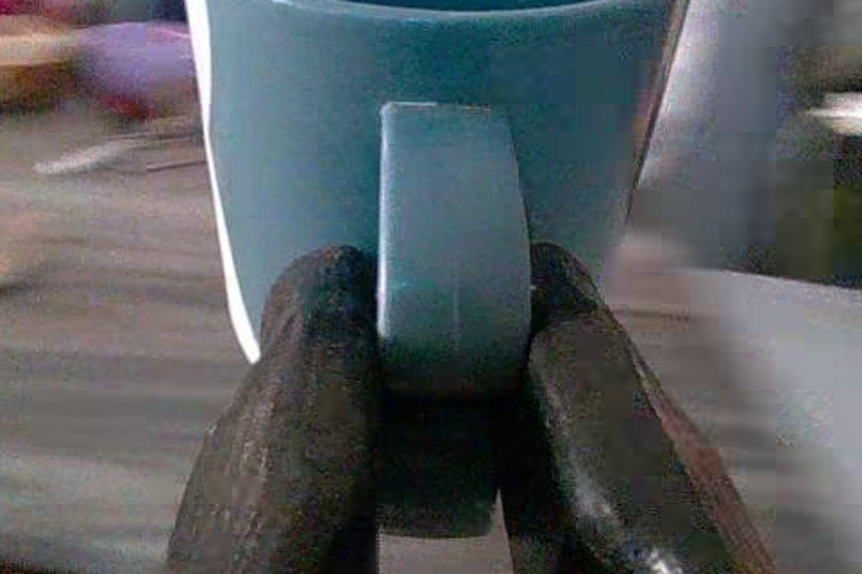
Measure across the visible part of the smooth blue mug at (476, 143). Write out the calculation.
Actual size ≈ 6.6 cm
Edge pixels: (209, 102), (637, 169)
Apparent size = √((637 - 209)² + (169 - 102)²) = 433 px
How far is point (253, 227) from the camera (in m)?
0.111
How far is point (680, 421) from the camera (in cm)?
6.4
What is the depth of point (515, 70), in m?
0.083
